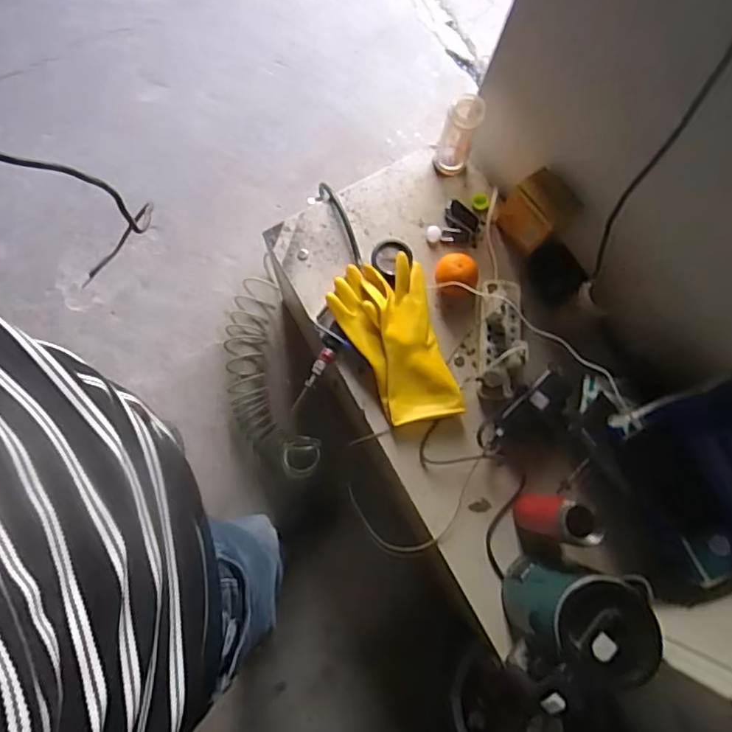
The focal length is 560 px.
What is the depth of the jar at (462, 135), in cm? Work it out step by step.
Edge pixels: (473, 94), (443, 176)
Physical span parallel to the image plane ~ 14.2 cm
Apparent span = sqrt((473 - 443)**2 + (176 - 94)**2) = 87 px
Distance from the camera = focal length * physical span / apparent span = 560 * 14.2 / 87 = 91.4 cm
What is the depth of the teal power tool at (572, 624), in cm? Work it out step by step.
Edge pixels: (506, 623), (659, 623)
Physical span parallel to the image plane ~ 17.8 cm
Apparent span = 659 - 506 = 153 px
Distance from the camera = focal length * physical span / apparent span = 560 * 17.8 / 153 = 65.2 cm
